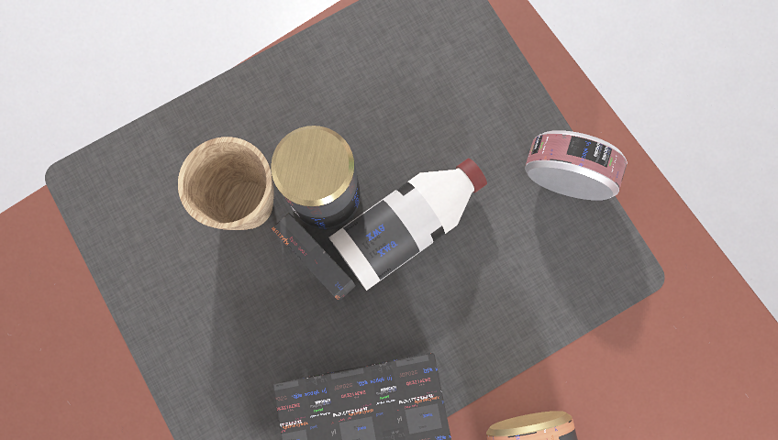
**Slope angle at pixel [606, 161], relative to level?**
~25°.

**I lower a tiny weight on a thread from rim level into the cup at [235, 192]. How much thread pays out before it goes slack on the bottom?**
~0.088 m.

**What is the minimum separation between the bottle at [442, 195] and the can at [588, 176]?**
~0.037 m.

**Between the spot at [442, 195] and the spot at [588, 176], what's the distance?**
~0.124 m.

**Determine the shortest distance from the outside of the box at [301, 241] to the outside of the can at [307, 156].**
~0.005 m.

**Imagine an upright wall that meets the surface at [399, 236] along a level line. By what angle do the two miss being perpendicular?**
~20°.

